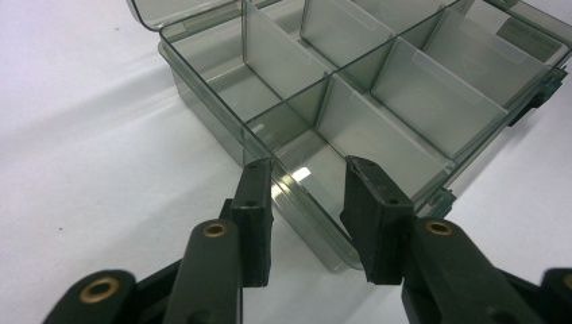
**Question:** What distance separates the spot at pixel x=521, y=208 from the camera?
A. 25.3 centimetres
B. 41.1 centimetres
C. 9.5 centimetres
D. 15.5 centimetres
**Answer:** D

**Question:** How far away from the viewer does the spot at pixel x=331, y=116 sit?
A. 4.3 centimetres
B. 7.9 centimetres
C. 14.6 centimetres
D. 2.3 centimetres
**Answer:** C

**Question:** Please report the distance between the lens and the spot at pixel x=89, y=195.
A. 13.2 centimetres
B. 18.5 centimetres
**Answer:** A

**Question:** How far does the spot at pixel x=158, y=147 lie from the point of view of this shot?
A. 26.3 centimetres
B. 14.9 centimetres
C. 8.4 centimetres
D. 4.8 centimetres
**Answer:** B

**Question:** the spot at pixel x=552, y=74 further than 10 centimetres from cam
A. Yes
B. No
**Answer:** A

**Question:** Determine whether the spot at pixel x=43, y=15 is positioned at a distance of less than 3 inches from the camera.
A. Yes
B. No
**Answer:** B

